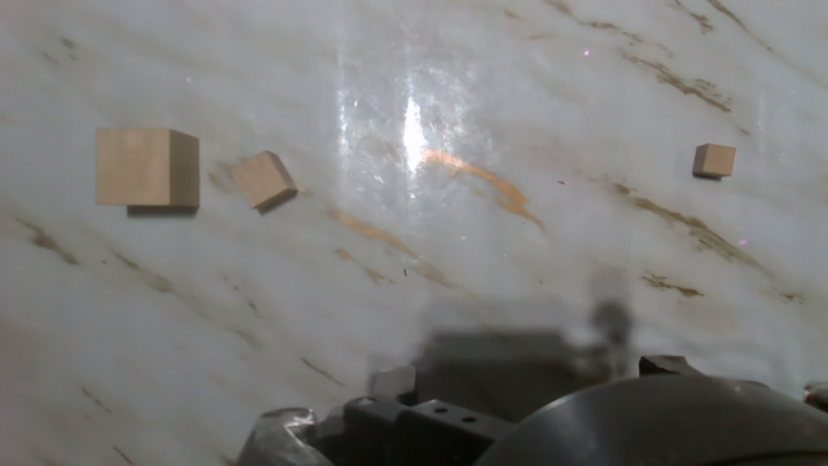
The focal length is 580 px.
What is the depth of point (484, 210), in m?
0.426
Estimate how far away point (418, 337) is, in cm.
42.7
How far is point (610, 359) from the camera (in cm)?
42.8
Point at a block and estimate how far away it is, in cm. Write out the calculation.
Position in the image: (145, 157)
Endpoints: (147, 128), (147, 205)
Size in pixels = 205 - 128 = 77 px
Real size ≈ 4.9 cm
Depth = focal length · real size / size in pixels = 580 · 4.9 / 77 = 36.9 cm
